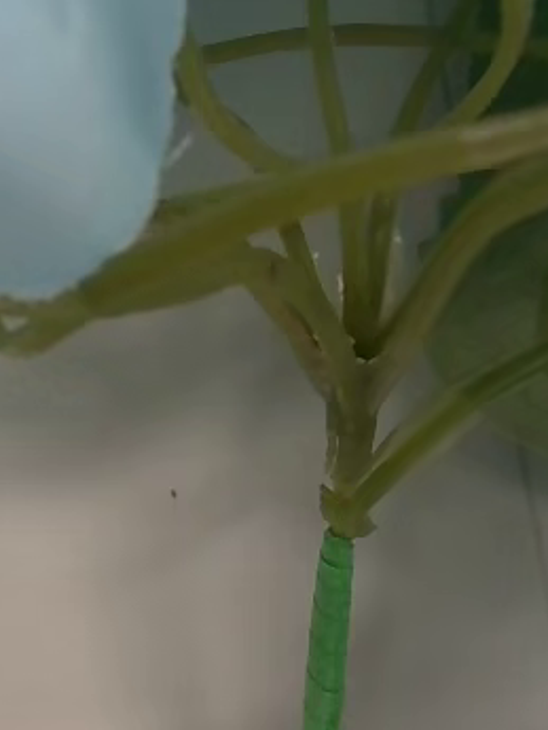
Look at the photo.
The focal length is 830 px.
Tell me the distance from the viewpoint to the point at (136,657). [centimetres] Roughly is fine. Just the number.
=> 10
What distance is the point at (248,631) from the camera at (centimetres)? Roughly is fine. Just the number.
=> 11
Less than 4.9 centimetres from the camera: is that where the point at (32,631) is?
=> No.
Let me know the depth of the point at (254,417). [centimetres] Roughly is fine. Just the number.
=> 10
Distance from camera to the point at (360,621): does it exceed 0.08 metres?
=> Yes.
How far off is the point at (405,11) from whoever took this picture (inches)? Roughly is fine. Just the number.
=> 4
